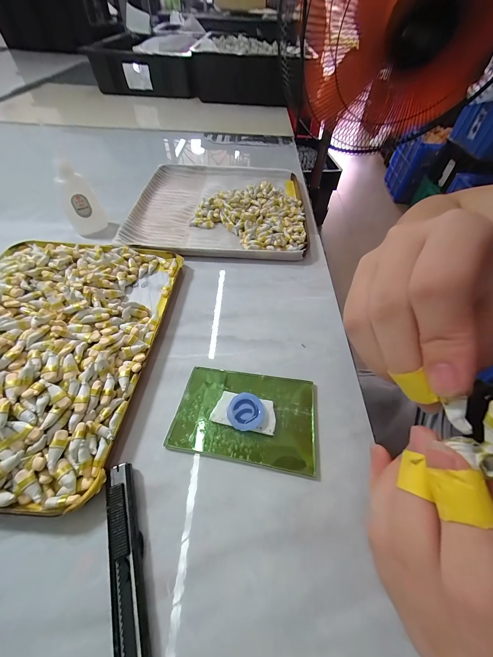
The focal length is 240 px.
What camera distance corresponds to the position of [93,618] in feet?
0.410

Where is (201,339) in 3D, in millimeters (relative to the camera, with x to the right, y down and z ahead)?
(-43, 10, 232)

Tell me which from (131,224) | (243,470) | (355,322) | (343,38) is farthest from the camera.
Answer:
(343,38)

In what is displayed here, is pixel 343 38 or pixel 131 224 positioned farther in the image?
pixel 343 38

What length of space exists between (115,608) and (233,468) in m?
0.086

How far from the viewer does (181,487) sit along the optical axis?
16.1 centimetres

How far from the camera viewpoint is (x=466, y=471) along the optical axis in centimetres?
8.3

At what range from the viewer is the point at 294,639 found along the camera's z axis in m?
0.125

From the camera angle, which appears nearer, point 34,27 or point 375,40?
point 375,40

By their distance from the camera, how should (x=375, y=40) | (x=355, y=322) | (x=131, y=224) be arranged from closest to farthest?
(x=355, y=322)
(x=131, y=224)
(x=375, y=40)

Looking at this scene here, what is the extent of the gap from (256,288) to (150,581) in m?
0.243

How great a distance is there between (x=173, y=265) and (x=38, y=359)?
0.154 meters

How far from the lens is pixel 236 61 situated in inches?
24.02

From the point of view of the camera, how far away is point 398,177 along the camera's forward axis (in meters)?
1.867

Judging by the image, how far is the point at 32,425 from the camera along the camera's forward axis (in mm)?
156

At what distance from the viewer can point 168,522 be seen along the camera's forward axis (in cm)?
14.9

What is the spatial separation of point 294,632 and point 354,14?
737 mm

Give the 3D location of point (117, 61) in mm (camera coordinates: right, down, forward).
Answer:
(-336, -696, 635)

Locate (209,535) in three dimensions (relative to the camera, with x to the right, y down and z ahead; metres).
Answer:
(-0.022, 0.125, 0.147)

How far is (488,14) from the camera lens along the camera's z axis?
19.87 inches

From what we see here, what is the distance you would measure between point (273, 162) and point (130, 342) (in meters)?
0.531

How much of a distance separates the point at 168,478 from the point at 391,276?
17.9 cm

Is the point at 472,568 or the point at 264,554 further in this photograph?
the point at 264,554
